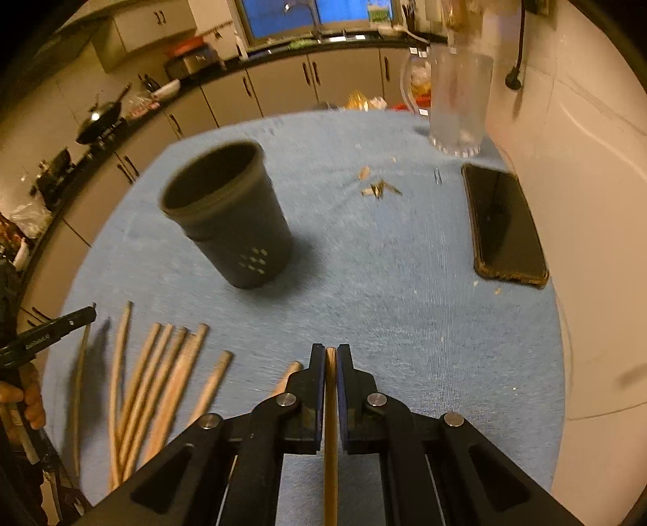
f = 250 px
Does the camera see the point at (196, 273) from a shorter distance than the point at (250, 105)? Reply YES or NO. YES.
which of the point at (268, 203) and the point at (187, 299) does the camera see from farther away point at (187, 299)
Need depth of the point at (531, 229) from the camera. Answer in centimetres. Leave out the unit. 18.1
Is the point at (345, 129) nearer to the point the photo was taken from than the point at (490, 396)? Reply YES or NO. NO.
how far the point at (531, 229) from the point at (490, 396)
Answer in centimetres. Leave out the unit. 16.8
